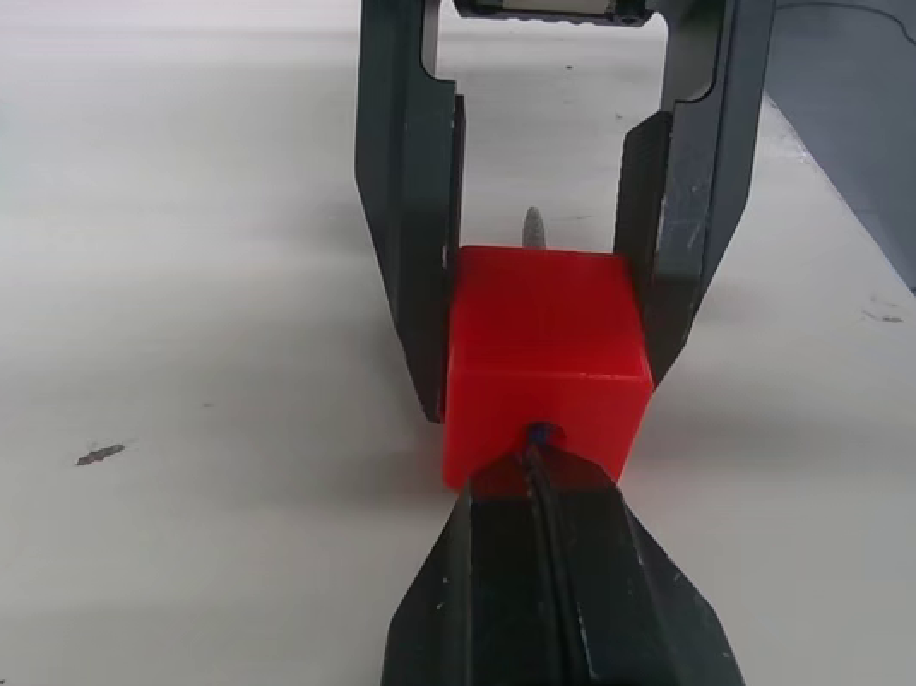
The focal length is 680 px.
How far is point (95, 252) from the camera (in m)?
0.152
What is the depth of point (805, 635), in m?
0.098
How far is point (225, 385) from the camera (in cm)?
12.6
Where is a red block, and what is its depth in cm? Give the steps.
Pixel: (545, 346)
Edges: (449, 367), (649, 374)
Apparent span = √((649 − 449)² + (374 − 367)²) = 200 px
Actual span ≈ 2.7 cm
Depth = focal length × actual span / apparent span = 680 × 2.7 / 200 = 9.2 cm
